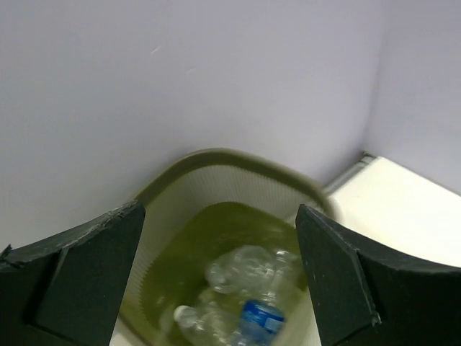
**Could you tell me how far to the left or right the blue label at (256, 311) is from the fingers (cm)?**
Right: 4.7 centimetres.

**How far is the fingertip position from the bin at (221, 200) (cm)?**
About 33.2 centimetres.

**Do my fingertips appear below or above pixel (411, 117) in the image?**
Below.

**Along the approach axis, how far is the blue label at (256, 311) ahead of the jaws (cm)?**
About 3.5 centimetres.

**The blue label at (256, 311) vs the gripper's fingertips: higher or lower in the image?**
Lower.

